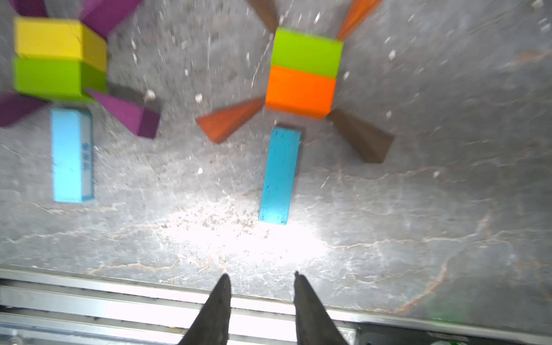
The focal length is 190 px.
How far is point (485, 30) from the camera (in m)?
0.20
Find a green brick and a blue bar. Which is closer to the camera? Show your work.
Green brick: at (308, 52), depth ≈ 17.1 cm
Blue bar: at (281, 176), depth ≈ 19.3 cm
Compare the depths: 17.1 < 19.3
Closer: green brick
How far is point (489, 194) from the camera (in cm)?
20.9
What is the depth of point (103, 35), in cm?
19.3
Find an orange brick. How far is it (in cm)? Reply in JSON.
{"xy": [299, 91], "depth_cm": 17.3}
